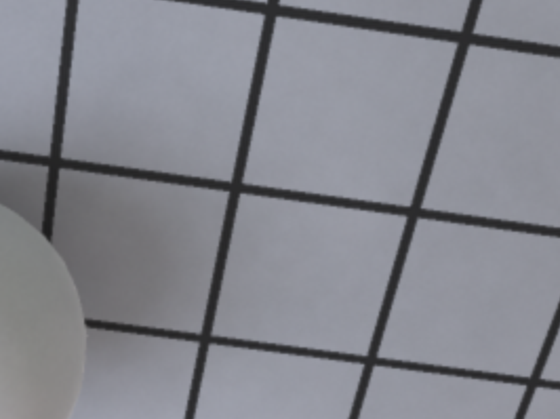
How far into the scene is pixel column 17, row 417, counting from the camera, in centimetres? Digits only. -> 13.9
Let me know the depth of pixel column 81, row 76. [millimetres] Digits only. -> 166
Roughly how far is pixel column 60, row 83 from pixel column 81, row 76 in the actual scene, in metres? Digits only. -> 0.004
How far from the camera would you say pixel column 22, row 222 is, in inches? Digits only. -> 6.1
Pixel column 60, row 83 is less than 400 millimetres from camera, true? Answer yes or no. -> yes
